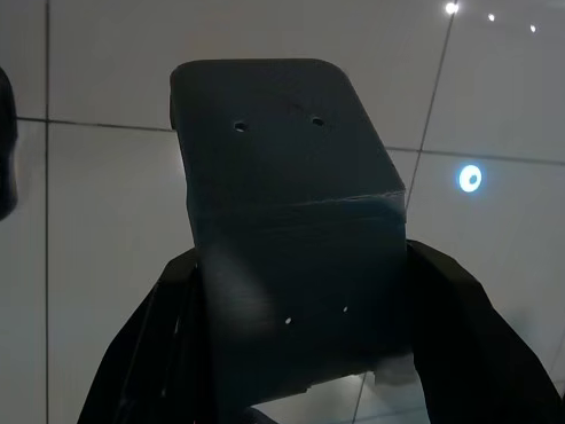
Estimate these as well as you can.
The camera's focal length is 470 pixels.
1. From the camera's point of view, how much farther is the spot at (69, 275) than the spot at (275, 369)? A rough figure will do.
50 cm
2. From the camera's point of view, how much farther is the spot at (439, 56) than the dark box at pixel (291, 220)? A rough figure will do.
62 cm
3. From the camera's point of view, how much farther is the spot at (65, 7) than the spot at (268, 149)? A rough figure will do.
40 cm
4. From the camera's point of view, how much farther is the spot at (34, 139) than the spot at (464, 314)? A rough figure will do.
45 cm
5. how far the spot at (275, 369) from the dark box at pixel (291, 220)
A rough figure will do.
3 cm
